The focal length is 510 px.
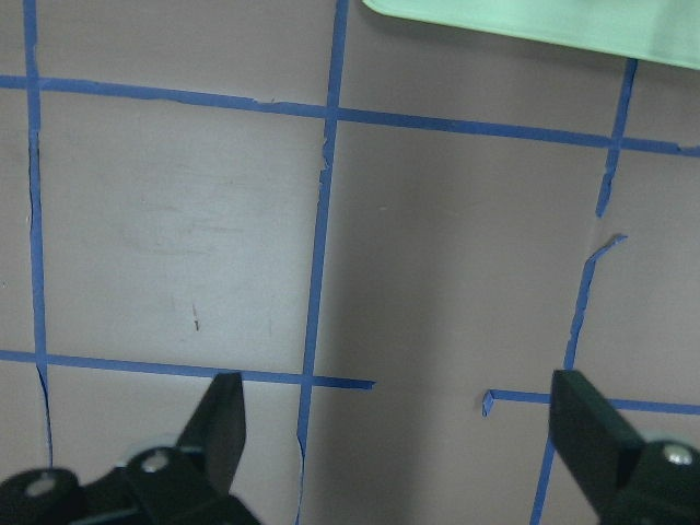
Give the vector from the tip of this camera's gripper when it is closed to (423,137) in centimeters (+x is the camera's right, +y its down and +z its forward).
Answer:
(4.2, -14.0, 26.2)

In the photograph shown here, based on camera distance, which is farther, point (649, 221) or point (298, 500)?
point (298, 500)

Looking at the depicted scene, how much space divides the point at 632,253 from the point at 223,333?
367 millimetres

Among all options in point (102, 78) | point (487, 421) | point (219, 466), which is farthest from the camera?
point (487, 421)

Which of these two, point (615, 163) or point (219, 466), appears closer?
point (219, 466)

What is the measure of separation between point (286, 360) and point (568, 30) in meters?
0.361

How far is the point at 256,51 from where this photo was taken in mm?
403

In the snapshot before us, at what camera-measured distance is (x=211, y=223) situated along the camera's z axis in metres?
0.431

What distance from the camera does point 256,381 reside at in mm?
466

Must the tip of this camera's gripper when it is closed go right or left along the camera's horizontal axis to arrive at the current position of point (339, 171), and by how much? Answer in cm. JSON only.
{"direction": "left", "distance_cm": 2.8}

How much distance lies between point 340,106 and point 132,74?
0.544 feet

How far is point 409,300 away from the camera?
0.453 m

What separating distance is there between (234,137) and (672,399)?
1.524 ft

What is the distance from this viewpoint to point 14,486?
0.302ft

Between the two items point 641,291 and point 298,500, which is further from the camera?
point 298,500

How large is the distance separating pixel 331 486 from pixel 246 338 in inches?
6.70

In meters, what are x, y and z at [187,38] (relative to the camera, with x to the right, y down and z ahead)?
(-0.134, -0.173, 0.399)

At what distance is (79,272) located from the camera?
1.436ft

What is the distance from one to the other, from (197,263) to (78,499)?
356 millimetres

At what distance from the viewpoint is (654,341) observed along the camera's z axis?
46.8 centimetres

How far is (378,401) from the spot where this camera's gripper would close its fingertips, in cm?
32.9

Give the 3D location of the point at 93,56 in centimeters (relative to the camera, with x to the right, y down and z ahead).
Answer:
(-20.8, -16.0, 40.0)

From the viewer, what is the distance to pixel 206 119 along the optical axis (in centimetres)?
41.2

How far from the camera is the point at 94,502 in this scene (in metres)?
0.096

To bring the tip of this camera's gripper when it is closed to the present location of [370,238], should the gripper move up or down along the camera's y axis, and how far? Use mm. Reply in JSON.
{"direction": "up", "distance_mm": 57}

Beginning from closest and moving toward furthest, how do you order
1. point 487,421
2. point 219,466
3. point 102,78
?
point 219,466 → point 102,78 → point 487,421

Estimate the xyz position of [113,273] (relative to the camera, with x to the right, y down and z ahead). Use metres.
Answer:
(-0.211, 0.011, 0.439)
